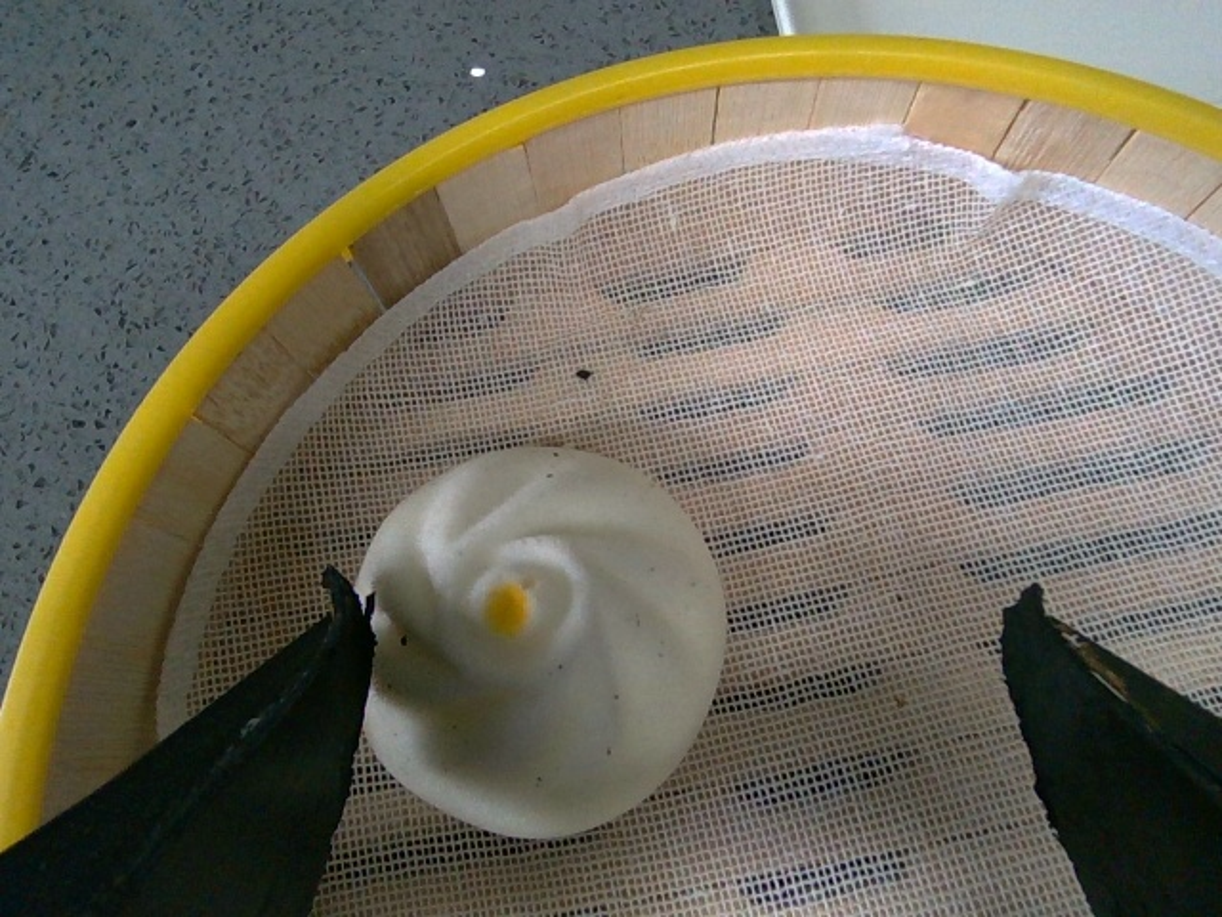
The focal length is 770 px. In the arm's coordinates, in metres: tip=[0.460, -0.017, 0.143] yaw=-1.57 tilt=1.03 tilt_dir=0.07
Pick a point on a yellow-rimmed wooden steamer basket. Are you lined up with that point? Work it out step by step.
Yellow-rimmed wooden steamer basket: pixel (79, 717)
Where the gripper would land if it went straight down: (676, 631)
Gap right in the picture ≈ -0.080 m
Gap up in the picture ≈ -0.012 m
Picture right, in the arm's axes = (cos(yaw), sin(yaw)) = (cos(-1.57), sin(-1.57)) = (0.001, -1.000)
Picture up, in the arm's axes = (-sin(yaw), cos(yaw)) = (1.000, 0.001)
Move = gap right × picture right + gap up × picture up = -0.080 × (0.001, -1.000) + (-0.012) × (1.000, 0.001) = (-0.012, 0.080) m
New position = tip + move = (0.460, -0.017) + (-0.012, 0.080) = (0.448, 0.063) m
Distance to move = √((-0.012)² + 0.080²) = 0.081 m
Lined up (within 0.02 m)? 0.081 ≥ 0.02, so no
